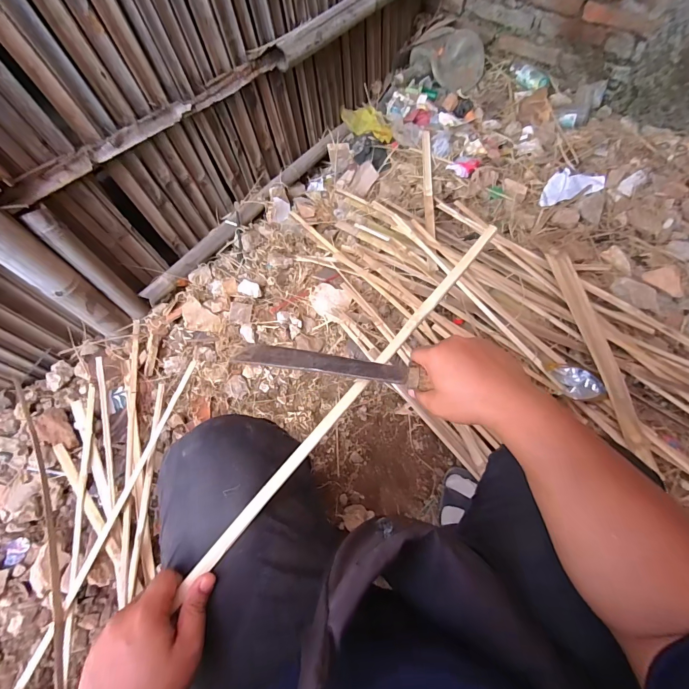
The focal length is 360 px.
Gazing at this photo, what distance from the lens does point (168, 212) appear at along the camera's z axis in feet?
2.897

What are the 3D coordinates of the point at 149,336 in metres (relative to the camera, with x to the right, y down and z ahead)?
(-0.470, -0.018, 0.867)

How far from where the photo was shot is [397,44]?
1.244 m

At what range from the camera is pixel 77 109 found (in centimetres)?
66.0

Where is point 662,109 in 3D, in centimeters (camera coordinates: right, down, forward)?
(95.5, -70.5, 107.7)

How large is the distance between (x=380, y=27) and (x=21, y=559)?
65.80 inches

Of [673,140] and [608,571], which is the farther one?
[673,140]

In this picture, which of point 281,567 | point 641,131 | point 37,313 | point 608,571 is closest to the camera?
point 608,571

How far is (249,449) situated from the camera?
1.351 feet

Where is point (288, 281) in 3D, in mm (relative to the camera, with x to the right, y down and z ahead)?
(-150, -170, 966)

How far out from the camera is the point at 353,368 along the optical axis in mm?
425

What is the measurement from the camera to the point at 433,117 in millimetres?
1187

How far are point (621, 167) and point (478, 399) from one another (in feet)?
3.639

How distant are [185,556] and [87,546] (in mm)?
529

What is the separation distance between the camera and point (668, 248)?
0.913 m

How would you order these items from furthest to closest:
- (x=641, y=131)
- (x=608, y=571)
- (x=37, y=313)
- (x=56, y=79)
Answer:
(x=641, y=131) > (x=37, y=313) > (x=56, y=79) > (x=608, y=571)

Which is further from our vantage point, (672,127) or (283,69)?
(672,127)

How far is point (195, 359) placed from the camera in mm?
862

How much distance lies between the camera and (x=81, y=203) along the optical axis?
0.734 m

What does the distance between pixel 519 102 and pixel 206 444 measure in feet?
4.556

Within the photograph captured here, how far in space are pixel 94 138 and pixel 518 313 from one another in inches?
38.20

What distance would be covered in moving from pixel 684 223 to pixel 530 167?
0.420 metres
